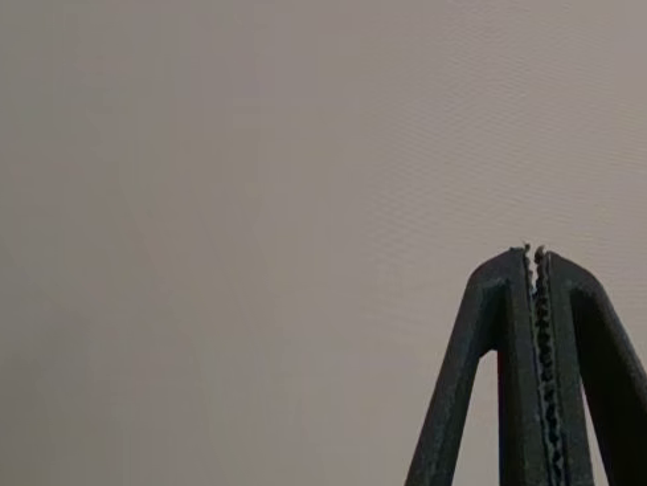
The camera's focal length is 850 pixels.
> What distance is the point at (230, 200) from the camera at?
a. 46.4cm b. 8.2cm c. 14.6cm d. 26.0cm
a. 46.4cm
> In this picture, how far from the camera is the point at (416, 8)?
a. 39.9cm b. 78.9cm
a. 39.9cm
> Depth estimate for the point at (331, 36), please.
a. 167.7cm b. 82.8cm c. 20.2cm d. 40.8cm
d. 40.8cm
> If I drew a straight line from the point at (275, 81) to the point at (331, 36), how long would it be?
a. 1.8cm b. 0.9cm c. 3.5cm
c. 3.5cm
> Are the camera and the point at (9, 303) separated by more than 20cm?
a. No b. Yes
b. Yes
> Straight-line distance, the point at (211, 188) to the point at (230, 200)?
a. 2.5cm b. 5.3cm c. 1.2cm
c. 1.2cm
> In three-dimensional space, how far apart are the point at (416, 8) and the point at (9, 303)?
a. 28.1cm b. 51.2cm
a. 28.1cm
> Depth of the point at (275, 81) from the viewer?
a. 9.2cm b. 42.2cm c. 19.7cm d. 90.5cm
b. 42.2cm
